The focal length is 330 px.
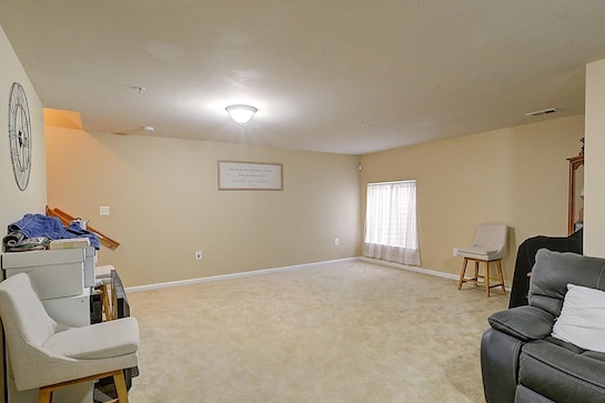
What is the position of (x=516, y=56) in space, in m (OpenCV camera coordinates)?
(1.44, -0.97, 2.24)

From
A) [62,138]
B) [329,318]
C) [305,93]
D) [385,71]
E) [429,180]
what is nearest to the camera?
[385,71]

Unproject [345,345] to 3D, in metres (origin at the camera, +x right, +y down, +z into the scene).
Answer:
(0.38, 1.26, 2.84)

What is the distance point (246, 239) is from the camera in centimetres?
559

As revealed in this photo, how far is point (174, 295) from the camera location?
4.42 m

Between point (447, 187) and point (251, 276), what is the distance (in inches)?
138

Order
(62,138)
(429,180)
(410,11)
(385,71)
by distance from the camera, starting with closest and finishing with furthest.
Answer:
1. (410,11)
2. (385,71)
3. (62,138)
4. (429,180)

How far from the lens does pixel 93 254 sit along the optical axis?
7.25 ft

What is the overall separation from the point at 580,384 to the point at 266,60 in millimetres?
2506

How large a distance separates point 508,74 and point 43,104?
415cm

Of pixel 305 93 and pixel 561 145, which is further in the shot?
pixel 561 145

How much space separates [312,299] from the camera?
4221 mm

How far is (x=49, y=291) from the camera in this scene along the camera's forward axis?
1.89 m

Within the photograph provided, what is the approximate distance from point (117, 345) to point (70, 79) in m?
2.17

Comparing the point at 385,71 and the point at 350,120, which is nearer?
the point at 385,71

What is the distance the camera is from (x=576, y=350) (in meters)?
1.74

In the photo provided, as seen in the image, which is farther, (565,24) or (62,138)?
(62,138)

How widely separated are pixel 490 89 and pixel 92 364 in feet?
11.2

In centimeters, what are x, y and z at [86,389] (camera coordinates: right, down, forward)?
(-126, 110, 191)

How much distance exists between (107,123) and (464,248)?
5.07 meters

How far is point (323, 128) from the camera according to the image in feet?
14.3

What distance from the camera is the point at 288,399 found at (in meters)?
2.09

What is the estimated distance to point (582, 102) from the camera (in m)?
3.27
